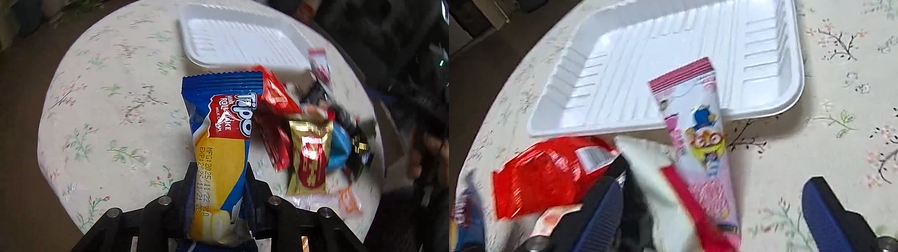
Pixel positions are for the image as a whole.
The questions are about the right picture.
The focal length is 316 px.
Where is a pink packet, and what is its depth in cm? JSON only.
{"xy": [704, 135], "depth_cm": 18.8}
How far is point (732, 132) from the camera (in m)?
0.232
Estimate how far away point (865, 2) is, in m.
0.260
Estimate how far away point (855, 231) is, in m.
0.077
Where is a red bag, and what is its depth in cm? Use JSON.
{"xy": [545, 181], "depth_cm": 21.5}
